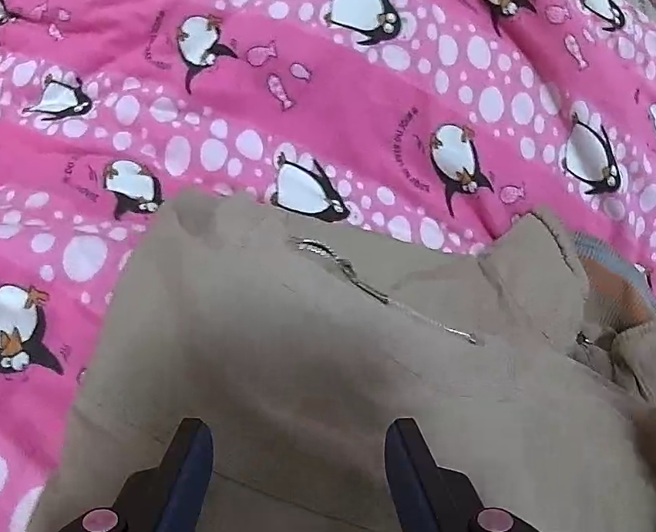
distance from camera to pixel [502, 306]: 24.4 cm.
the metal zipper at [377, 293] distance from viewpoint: 21.2 cm.
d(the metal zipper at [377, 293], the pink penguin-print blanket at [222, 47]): 18.8 cm.
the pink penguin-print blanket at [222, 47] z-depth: 27.7 cm.
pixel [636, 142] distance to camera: 28.7 cm.
